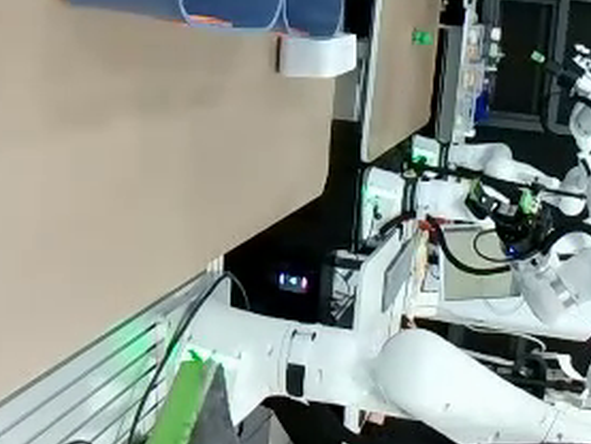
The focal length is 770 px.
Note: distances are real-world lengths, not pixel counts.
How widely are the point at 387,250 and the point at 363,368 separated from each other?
1.297 meters

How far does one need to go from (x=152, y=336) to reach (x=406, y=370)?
0.339 m

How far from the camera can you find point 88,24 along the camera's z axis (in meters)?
0.514

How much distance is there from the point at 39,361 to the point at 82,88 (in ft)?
0.622

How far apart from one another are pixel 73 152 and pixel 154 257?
0.548ft

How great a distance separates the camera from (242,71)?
0.804 m

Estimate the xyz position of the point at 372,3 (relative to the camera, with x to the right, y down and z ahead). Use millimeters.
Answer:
(206, -607, 2085)

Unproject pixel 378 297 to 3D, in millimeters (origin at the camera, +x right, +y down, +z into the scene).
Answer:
(254, 237, 2389)

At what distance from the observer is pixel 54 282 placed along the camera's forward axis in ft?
1.715

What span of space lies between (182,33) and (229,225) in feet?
0.802

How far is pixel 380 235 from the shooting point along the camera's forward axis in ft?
7.511

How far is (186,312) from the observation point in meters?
1.103

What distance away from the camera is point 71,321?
0.551m

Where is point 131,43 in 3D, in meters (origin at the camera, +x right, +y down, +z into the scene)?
(-0.129, -0.134, 0.577)

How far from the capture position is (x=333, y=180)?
216.3 cm

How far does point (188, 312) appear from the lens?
1103 millimetres

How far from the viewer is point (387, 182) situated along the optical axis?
2.219 m
